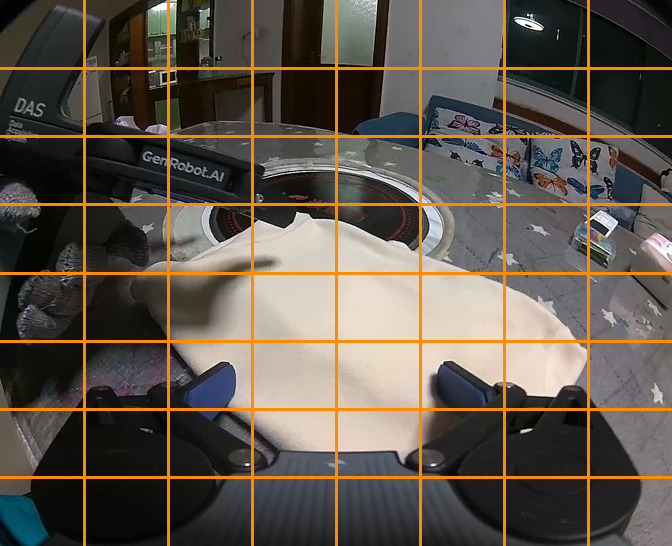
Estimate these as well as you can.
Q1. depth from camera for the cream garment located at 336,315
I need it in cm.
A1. Approximately 17 centimeters

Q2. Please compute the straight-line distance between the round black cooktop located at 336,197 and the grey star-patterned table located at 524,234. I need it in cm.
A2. Approximately 23 centimeters

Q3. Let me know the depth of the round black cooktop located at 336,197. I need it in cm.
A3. Approximately 36 centimeters

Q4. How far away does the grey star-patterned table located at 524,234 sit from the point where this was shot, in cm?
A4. Approximately 32 centimeters

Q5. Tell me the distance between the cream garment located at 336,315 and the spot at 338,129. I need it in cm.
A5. Approximately 257 centimeters

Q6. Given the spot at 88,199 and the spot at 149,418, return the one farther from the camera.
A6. The spot at 88,199

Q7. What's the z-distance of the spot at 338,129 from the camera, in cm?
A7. Approximately 236 centimeters

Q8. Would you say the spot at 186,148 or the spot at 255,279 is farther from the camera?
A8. The spot at 255,279

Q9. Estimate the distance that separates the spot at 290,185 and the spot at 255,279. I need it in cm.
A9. Approximately 23 centimeters

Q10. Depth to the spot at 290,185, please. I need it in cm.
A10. Approximately 38 centimeters

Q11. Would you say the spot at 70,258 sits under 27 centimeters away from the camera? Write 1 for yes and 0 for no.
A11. 1

